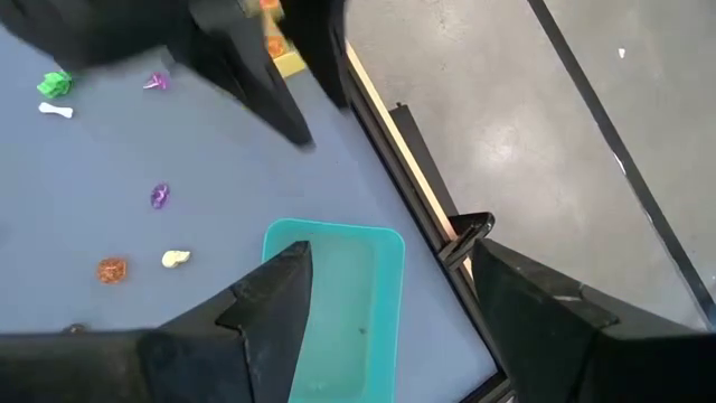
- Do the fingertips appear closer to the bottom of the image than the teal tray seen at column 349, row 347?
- No.
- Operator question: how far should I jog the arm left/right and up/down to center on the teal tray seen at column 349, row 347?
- Approximately 0.018 metres left and 0.221 metres down.
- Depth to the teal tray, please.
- I'd estimate 0.379 metres.
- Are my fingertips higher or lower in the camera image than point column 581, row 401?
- In the camera image, the fingertips appear higher than point column 581, row 401.
